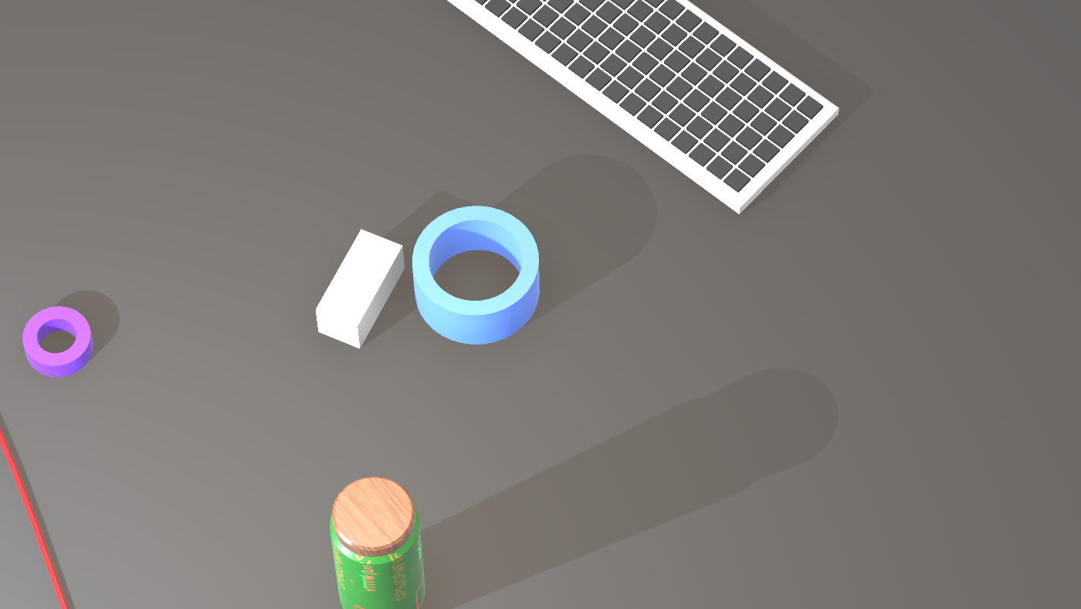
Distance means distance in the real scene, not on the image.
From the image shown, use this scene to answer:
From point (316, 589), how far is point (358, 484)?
15.0cm

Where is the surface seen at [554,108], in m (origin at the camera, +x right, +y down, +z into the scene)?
(0.011, -0.165, 3.136)

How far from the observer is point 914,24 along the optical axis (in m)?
3.174

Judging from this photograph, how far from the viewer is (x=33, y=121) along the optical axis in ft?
10.289

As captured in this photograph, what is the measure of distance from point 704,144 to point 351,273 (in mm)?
322

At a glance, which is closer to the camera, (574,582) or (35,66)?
(574,582)

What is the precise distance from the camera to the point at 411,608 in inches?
113.50

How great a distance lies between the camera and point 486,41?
3171mm

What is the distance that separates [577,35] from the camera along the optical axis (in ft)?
10.343

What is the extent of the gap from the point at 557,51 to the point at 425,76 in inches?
4.47

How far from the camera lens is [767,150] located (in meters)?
3.093

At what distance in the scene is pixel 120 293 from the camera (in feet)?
10.013

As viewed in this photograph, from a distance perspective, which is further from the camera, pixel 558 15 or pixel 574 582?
pixel 558 15

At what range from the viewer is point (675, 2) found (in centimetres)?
316.8

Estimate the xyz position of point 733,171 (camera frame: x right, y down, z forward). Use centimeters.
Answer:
(16.0, -11.1, 308.3)

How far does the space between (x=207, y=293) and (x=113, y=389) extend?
115 millimetres

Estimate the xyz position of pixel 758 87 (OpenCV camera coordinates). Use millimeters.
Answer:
(183, -182, 3124)

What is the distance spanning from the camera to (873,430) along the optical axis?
2.980 m

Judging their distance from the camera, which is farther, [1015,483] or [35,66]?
[35,66]

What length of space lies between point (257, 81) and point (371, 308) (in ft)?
0.856

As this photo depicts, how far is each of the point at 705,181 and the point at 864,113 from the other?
0.508ft
